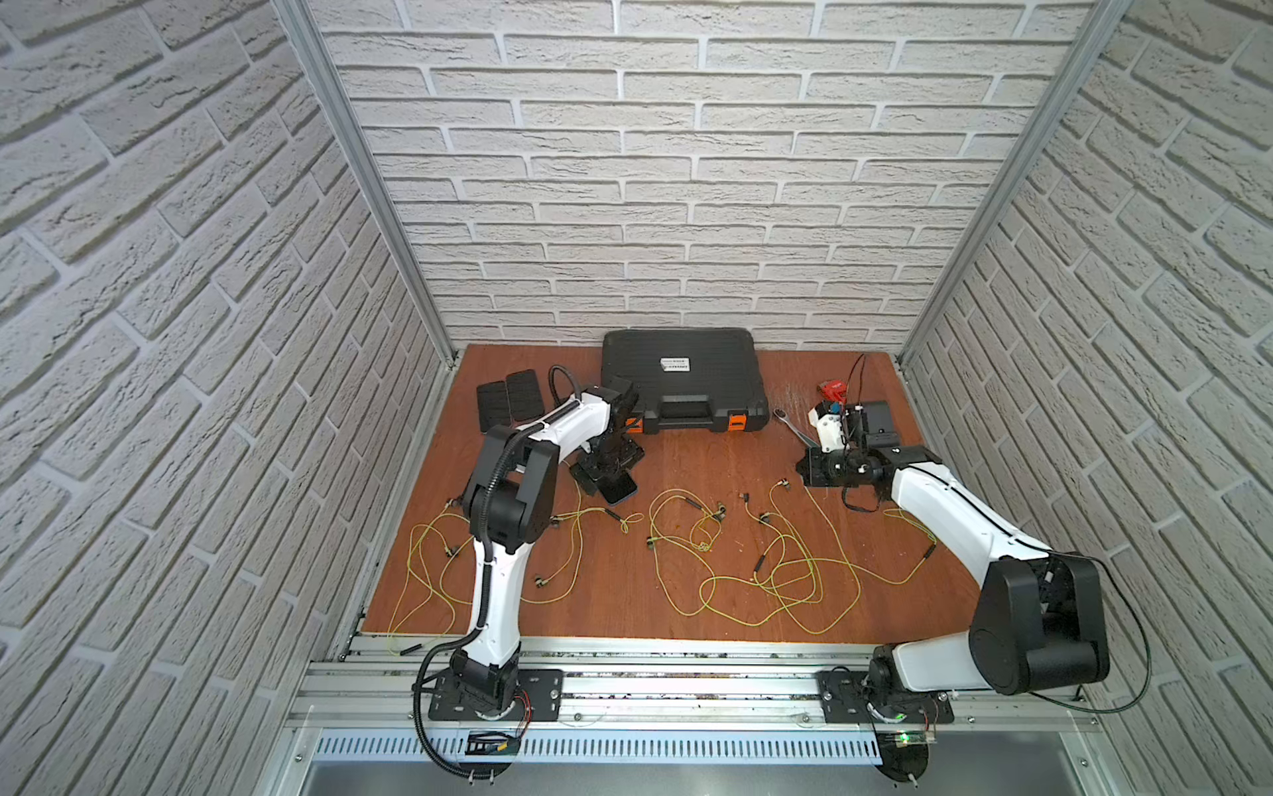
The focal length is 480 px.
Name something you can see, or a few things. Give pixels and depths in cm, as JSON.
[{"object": "purple-edged smartphone", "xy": [493, 400], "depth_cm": 113.2}, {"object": "black smartphone", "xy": [524, 402], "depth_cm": 115.1}, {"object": "black plastic tool case", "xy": [675, 373], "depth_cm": 109.9}]
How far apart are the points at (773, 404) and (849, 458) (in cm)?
39.7
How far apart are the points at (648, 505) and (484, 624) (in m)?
0.411
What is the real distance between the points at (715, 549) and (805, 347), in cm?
62.3
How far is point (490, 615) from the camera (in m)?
0.617
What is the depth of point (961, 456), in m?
1.057
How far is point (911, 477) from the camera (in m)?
0.597
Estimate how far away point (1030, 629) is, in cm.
43.2
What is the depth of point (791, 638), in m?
0.812
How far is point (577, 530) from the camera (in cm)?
93.5
